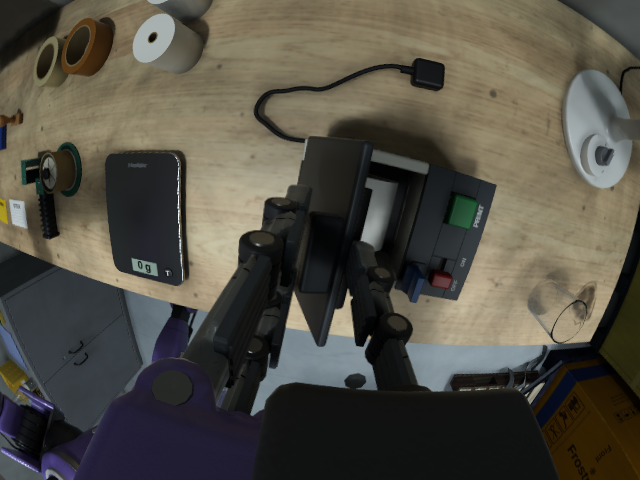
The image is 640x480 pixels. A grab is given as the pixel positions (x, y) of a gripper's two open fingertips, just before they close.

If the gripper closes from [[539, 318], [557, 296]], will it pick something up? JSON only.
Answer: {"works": false, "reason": "finger_hits_object"}

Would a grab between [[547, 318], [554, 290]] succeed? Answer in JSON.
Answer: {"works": false, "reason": "finger_hits_object"}

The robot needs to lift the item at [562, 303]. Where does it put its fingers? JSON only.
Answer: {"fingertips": [[535, 324], [572, 284]]}

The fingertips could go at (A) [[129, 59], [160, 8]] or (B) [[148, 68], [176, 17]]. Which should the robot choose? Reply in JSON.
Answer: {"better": "B", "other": "slips"}

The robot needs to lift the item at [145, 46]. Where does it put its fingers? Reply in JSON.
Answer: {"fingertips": [[149, 71], [182, 16]]}

